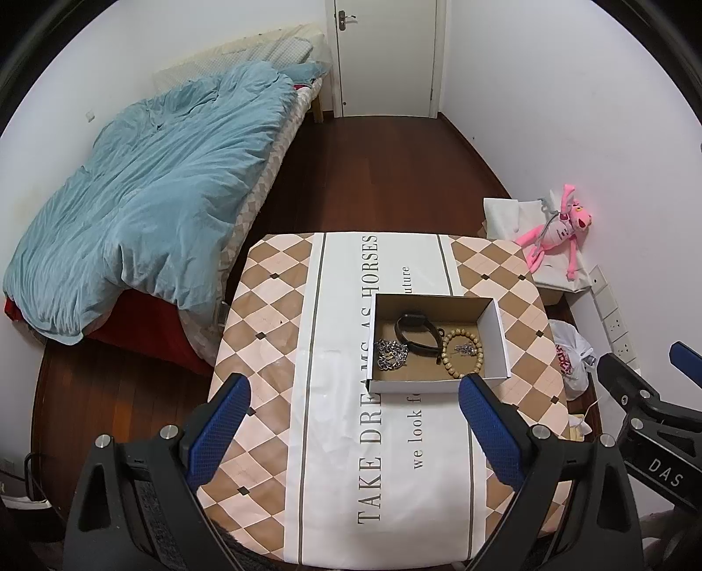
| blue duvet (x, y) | (145,189) |
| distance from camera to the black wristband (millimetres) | 395 |
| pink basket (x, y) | Pink basket not visible |
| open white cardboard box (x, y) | (495,338) |
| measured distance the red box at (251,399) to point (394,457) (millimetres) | Not in this picture |
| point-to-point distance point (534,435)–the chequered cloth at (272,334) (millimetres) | 389 |
